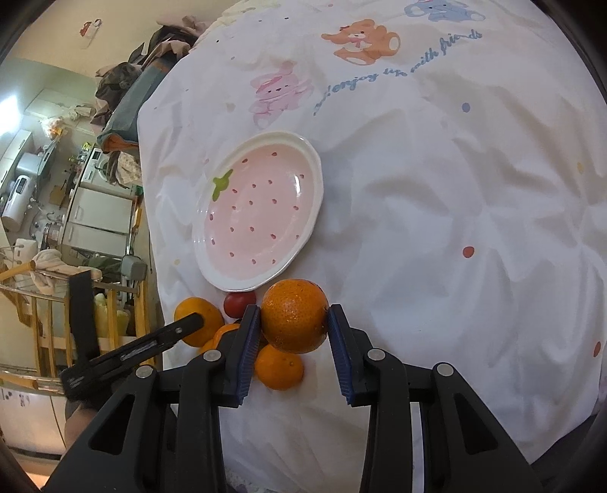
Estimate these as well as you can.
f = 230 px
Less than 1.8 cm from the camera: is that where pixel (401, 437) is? No
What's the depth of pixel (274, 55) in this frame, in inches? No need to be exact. Maybe 13 in.
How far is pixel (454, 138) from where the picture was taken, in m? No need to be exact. Pixel (454, 138) sits about 0.15 m away.
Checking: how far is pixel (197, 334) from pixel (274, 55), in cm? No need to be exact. ~48 cm
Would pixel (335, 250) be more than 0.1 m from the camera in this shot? Yes
